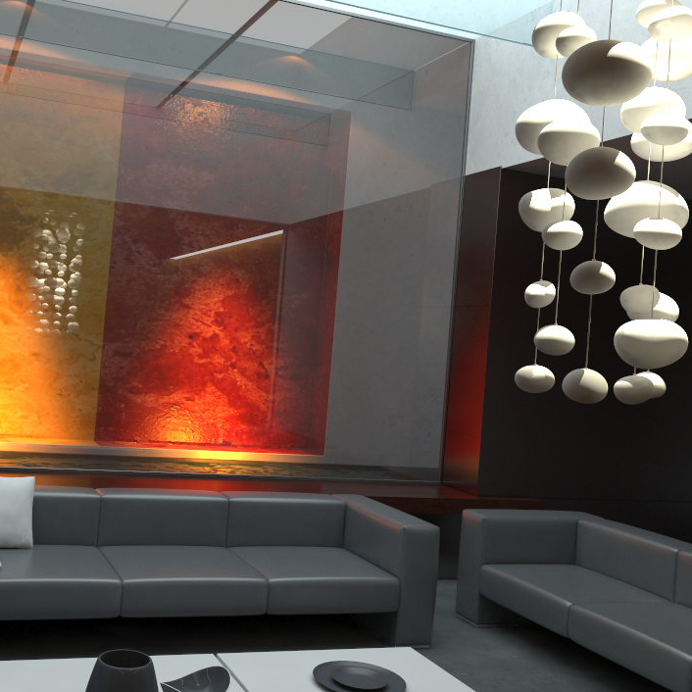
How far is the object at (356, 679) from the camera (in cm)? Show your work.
Edges: (331, 675), (387, 681)
True size ≈ 24.1 cm
Size in pixels = √((387 - 331)² + (681 - 675)²) = 56 px
Focal length ≈ 870 px
Depth = focal length × true size / size in pixels = 870 × 24.1 / 56 = 374.4 cm
